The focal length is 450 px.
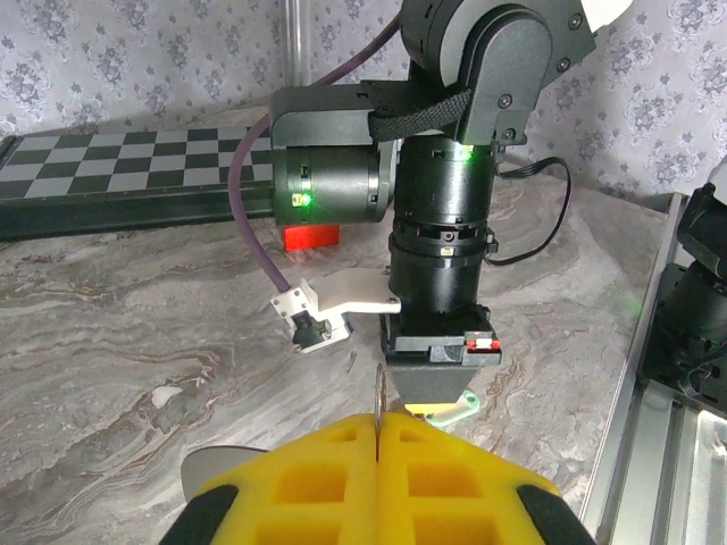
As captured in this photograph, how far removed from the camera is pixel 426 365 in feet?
0.867

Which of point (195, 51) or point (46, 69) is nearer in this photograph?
point (46, 69)

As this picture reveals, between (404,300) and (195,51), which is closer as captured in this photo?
(404,300)

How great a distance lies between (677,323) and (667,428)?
11.1 centimetres

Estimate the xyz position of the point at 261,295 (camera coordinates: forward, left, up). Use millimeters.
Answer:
(431, 104, -22)

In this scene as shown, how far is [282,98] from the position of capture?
21.7cm

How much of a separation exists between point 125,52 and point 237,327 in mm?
507

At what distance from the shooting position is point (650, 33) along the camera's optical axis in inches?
22.92

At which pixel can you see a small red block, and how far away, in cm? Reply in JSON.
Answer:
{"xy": [310, 236], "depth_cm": 48.3}

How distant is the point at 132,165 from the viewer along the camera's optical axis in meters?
0.528

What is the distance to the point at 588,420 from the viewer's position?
34.6 centimetres

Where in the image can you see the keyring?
(377, 392)

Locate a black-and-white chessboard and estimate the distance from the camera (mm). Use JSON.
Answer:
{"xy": [113, 153], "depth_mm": 548}

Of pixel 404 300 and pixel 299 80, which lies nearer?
pixel 404 300

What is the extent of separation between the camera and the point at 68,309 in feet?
1.312

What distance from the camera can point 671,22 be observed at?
56.5cm

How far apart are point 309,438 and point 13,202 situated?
52.8 centimetres

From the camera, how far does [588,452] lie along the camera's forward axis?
326 millimetres

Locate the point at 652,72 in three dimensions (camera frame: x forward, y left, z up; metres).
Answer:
(0.601, -0.387, 0.275)

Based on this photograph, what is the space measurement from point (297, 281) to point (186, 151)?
25.4 cm
